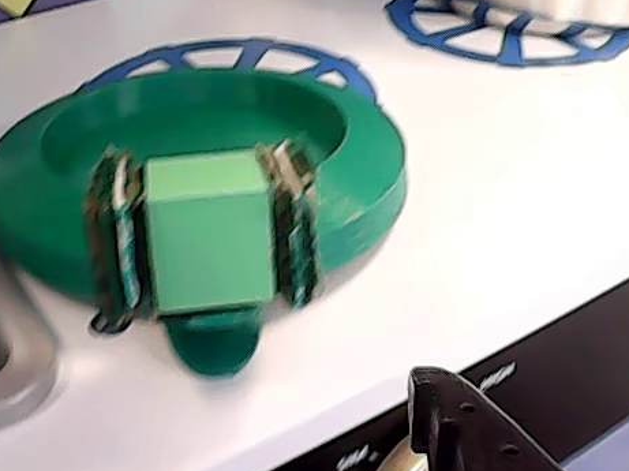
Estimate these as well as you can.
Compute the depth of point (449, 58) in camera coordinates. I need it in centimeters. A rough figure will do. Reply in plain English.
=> Point (449, 58) has a depth from the camera of 31 cm.
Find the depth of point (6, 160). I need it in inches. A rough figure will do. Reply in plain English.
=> The camera is separated from point (6, 160) by 9 in.
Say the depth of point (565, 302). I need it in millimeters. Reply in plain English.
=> Measured from the camera, point (565, 302) is 200 mm away.
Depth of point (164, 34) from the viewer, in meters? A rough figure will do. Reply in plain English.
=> The distance from the camera to point (164, 34) is 0.33 m.
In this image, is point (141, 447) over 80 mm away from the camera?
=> Yes.
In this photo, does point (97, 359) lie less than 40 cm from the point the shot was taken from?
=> Yes.
